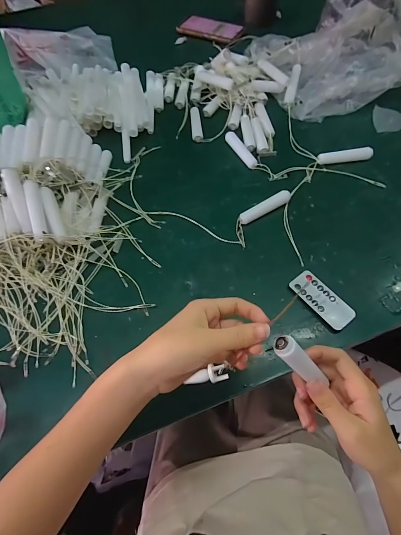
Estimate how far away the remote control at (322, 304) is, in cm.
38.3
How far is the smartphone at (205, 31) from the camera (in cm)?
74.7
